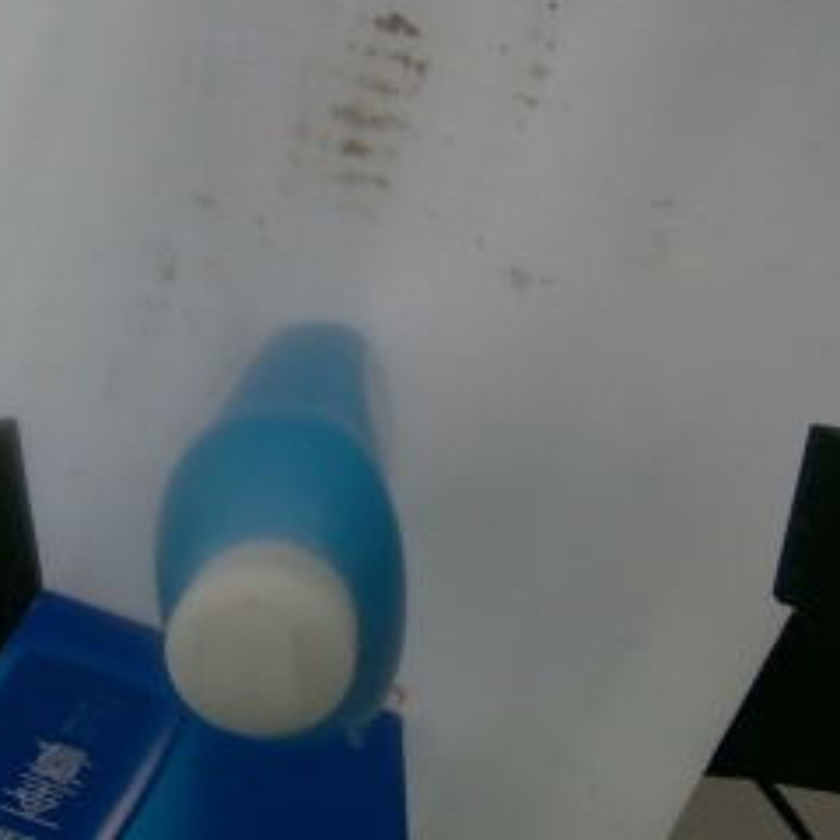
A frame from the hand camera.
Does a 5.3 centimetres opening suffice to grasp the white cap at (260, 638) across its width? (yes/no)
yes
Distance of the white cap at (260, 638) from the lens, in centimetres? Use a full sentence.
From the lens, the white cap at (260, 638) is about 12.3 centimetres away.
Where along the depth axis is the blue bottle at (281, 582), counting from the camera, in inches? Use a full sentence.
The blue bottle at (281, 582) appears at a camera distance of 4.9 inches.
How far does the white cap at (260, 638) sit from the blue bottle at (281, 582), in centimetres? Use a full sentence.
The distance separating the blue bottle at (281, 582) and the white cap at (260, 638) is roughly 1.0 centimetres.
